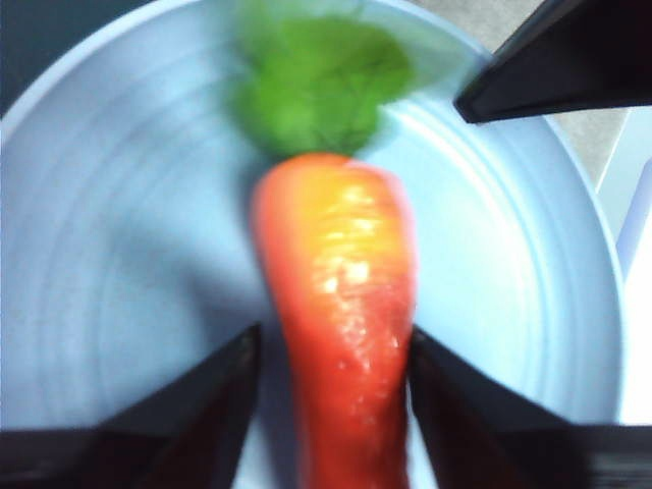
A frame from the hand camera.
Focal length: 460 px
From the wrist cam's viewpoint, getting the tool on the carrot @ 341,307 means going up.
